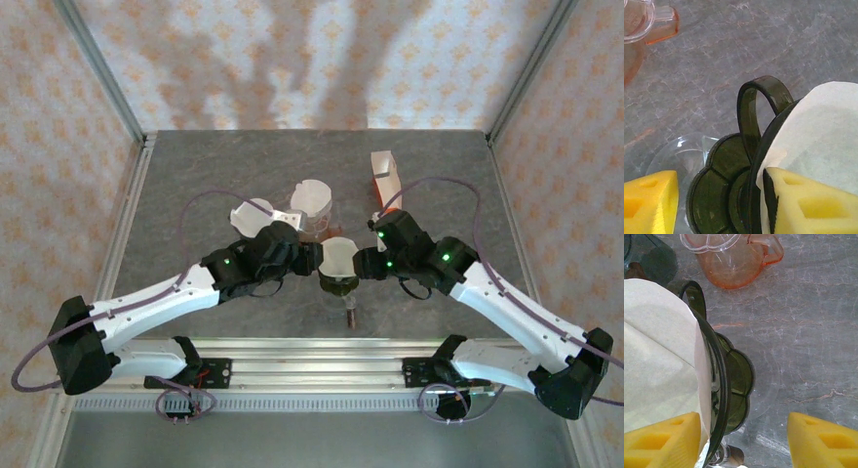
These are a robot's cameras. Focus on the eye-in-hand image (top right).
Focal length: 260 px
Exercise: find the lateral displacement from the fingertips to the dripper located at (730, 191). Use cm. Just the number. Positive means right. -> +0.7
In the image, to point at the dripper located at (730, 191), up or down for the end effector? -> down
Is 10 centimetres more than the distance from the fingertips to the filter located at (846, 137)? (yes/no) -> Yes
